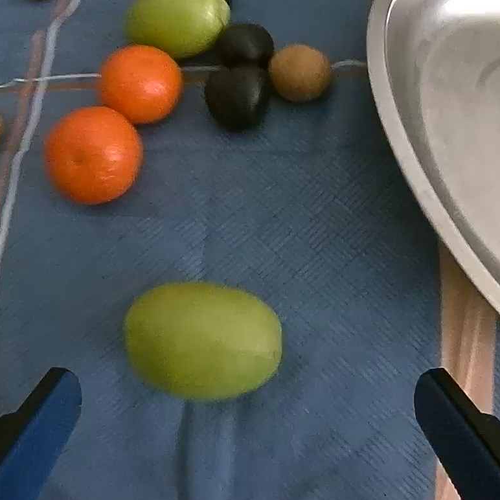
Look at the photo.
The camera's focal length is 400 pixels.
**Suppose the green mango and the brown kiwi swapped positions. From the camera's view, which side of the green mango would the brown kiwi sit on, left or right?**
Left.

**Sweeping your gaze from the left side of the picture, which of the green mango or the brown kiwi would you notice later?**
The brown kiwi.

